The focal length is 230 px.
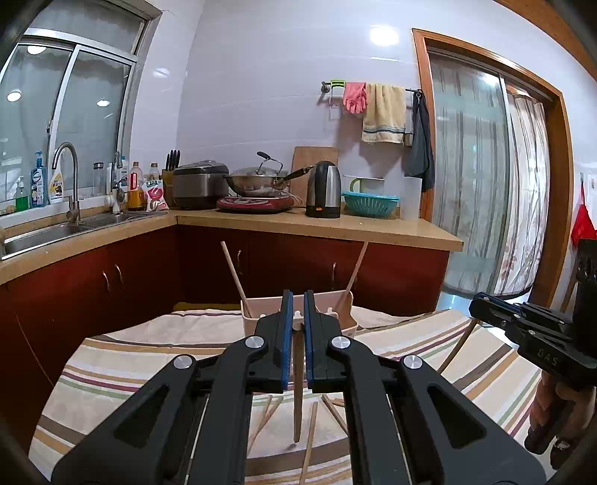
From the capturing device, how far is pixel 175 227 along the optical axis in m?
0.904

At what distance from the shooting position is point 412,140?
1.030 metres

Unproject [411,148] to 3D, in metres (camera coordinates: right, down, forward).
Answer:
(0.615, -0.510, 1.083)

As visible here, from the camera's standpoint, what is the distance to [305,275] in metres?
0.814

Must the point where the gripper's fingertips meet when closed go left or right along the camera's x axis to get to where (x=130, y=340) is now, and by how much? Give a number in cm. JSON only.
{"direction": "left", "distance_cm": 38.6}

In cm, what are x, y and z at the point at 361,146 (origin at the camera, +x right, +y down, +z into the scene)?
(35.0, -53.2, 118.9)

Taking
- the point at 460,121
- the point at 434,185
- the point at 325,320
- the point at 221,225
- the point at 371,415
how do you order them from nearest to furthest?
the point at 371,415, the point at 325,320, the point at 221,225, the point at 434,185, the point at 460,121

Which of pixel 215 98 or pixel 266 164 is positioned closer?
pixel 266 164

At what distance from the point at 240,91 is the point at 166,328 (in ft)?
4.793

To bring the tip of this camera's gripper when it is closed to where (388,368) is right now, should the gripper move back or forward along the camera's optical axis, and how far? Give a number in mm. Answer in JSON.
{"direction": "back", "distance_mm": 63}

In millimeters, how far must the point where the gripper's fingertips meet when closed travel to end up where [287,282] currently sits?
720

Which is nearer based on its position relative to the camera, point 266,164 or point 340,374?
point 340,374

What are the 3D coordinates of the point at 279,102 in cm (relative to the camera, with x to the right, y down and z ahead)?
(-12.3, -85.8, 123.6)

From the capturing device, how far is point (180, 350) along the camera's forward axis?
0.388 metres

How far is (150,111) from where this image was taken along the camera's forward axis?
3.757 feet

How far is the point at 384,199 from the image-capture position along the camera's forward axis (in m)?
0.950

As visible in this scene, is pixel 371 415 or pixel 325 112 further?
pixel 325 112

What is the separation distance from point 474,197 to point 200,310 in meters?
1.695

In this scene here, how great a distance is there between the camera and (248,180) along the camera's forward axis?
3.248 feet

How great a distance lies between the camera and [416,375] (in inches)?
2.20

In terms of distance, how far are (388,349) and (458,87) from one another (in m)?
1.767

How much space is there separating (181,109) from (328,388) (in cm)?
194.4

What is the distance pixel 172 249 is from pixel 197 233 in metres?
0.141

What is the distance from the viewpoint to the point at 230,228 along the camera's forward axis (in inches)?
33.09

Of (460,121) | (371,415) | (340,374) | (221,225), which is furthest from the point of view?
(460,121)

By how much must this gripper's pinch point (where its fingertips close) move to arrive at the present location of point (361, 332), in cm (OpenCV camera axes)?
(14.5, 17.6, 35.9)

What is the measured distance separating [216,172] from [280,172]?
0.338m
